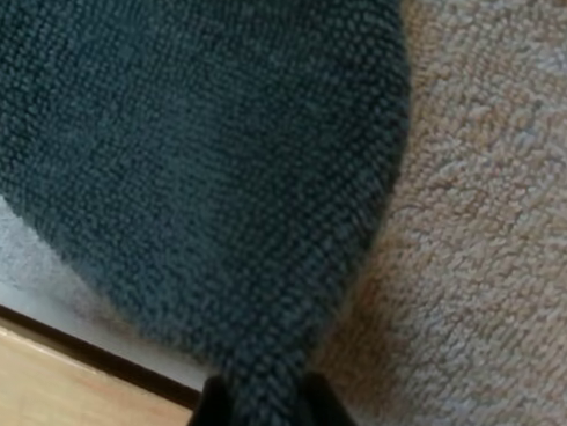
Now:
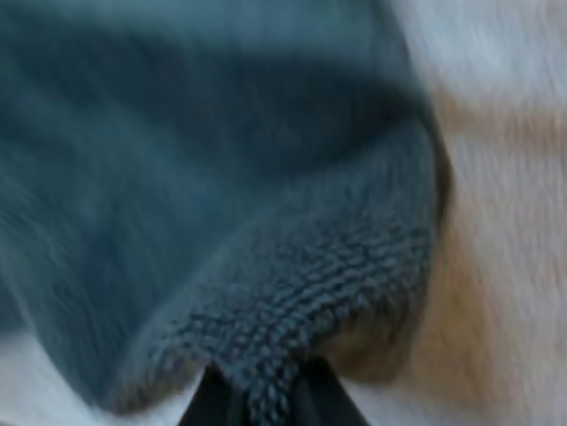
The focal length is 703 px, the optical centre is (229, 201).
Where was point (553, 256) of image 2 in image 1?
[504, 88]
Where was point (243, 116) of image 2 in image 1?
out of view
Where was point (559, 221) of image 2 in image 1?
[524, 44]
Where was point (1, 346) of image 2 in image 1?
out of view
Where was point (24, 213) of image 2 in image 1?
out of view
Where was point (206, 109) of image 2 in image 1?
out of view
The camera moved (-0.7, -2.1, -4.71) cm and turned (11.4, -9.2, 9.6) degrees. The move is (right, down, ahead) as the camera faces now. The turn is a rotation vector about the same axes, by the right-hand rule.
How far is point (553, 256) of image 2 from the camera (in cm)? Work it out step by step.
In image 1: (504, 88)
Lens distortion: small
Corrected for the turn = (504, 88) rotated by (-11.4, 9.2, -9.6) degrees = (624, 169)
Shift in y = 169 - 256 = -87 px
Pixels from centre = 169 - 201 = -32 px
Depth = (focal length × move down - pixels from centre × move ahead) / shift = (703 × (-2.1) - (-32) × (-4.71)) / (-87) = (-1476.3 - 150.72) / (-87) = -1627.02 / (-87) = 18.7 cm
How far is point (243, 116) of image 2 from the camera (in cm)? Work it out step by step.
In image 1: out of view, so can't triangulate
Depth ≈ 15.1 cm
